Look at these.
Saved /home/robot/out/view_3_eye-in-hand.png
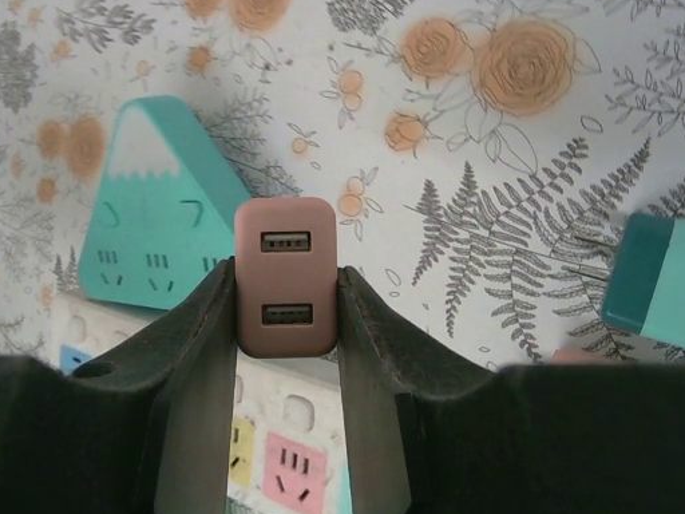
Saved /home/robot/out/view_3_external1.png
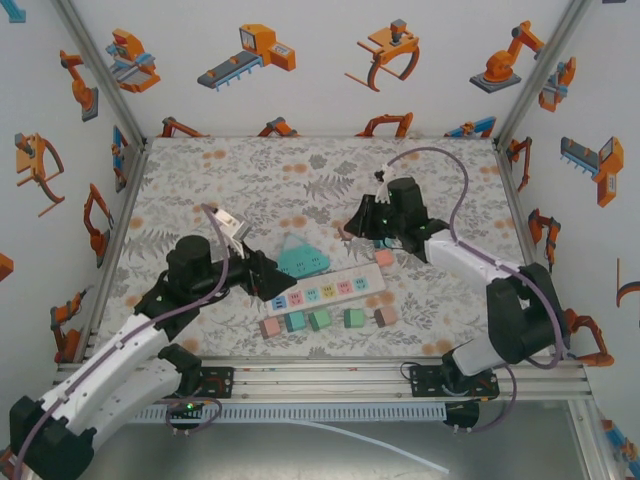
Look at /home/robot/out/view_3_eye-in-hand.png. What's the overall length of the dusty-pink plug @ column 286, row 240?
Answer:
About 3.9 centimeters.
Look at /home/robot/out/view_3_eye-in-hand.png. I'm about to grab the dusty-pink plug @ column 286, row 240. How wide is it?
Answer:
About 2.5 centimeters.
